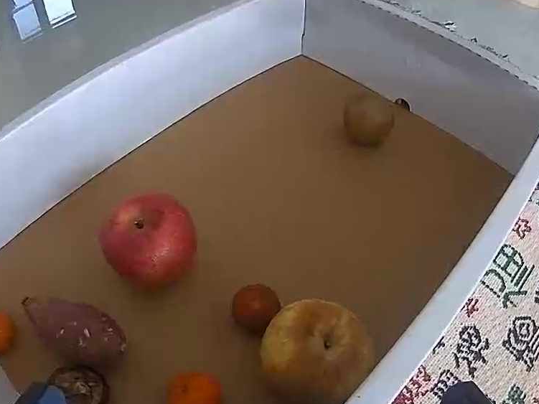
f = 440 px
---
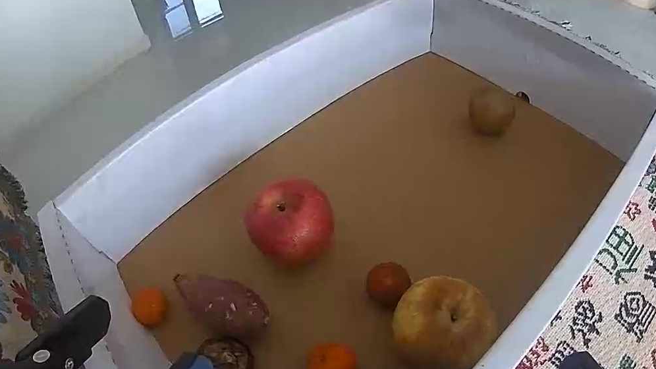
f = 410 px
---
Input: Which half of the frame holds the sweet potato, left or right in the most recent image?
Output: Left.
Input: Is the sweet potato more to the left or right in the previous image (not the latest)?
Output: Left.
